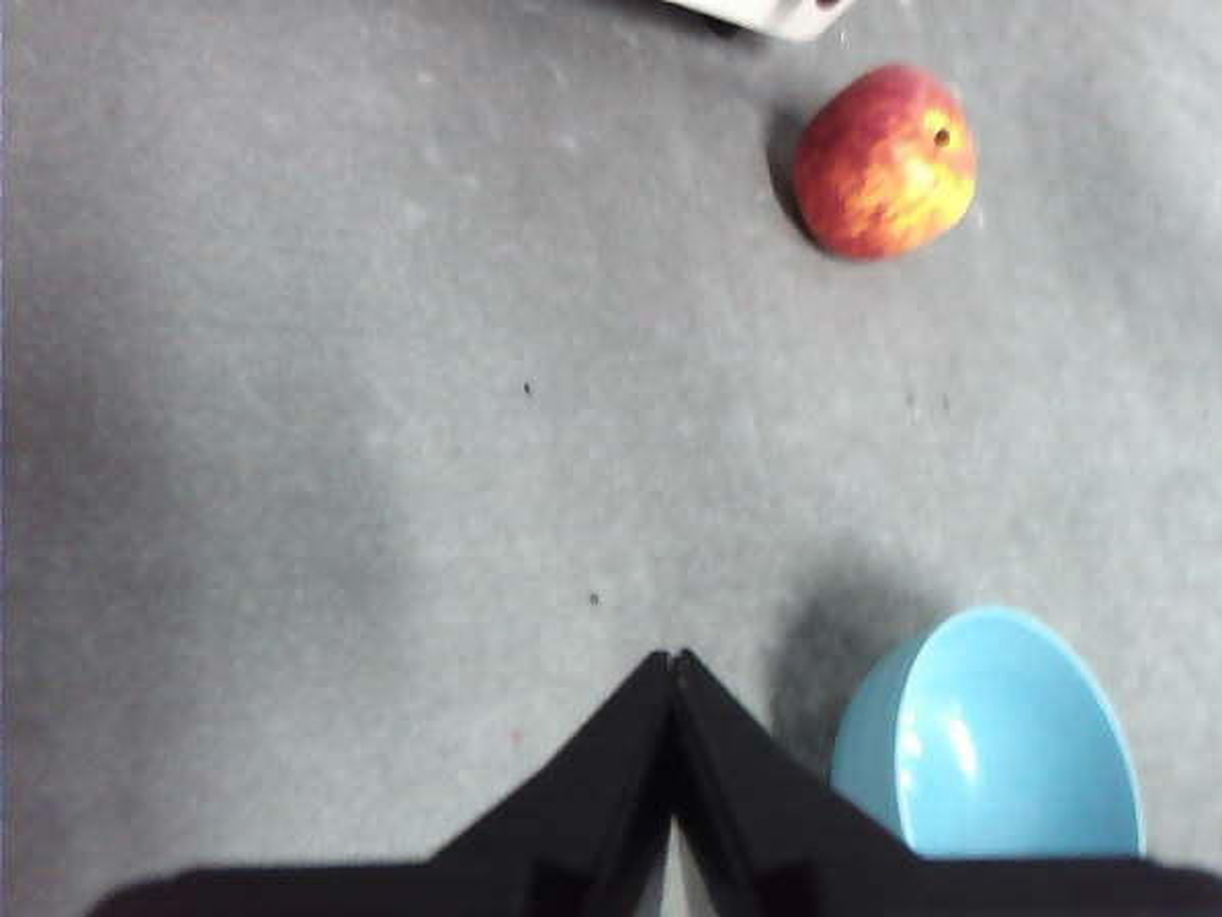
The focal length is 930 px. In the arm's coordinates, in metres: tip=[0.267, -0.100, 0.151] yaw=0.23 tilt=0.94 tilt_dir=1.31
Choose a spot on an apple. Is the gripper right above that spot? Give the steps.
Apple: at (885, 168)
Going straight down, the gripper lands at: (380, 789)
Gap right in the picture ≈ 0.152 m
Gap up in the picture ≈ 0.237 m
Picture right, in the arm's axes = (cos(yaw), sin(yaw)) = (cos(0.23), sin(0.23)) = (0.974, 0.228)
Picture up, in the arm's axes = (-sin(yaw), cos(yaw)) = (-0.228, 0.974)
Move = gap right × picture right + gap up × picture up = 0.152 × (0.974, 0.228) + 0.237 × (-0.228, 0.974) = (0.094, 0.265) m
Target = tip + move = (0.267, -0.100) + (0.094, 0.265) = (0.361, 0.165) m
Length of the move = √(0.094² + 0.265²) = 0.281 m
Lined up (within 0.02 m)? 0.281 ≥ 0.02, so no
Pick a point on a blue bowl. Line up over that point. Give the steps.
Blue bowl: at (979, 741)
Going straight down, the gripper lands at: (380, 789)
Gap right in the picture ≈ 0.226 m
Gap up in the picture ≈ 0.031 m
Picture right, in the arm's axes = (cos(yaw), sin(yaw)) = (cos(0.23), sin(0.23)) = (0.974, 0.228)
Picture up, in the arm's axes = (-sin(yaw), cos(yaw)) = (-0.228, 0.974)
Move = gap right × picture right + gap up × picture up = 0.226 × (0.974, 0.228) + 0.031 × (-0.228, 0.974) = (0.213, 0.082) m
Target = tip + move = (0.267, -0.100) + (0.213, 0.082) = (0.480, -0.018) m
Length of the move = √(0.213² + 0.082²) = 0.228 m
Lined up to begin with (within 0.02 m)? 0.228 ≥ 0.02, so no
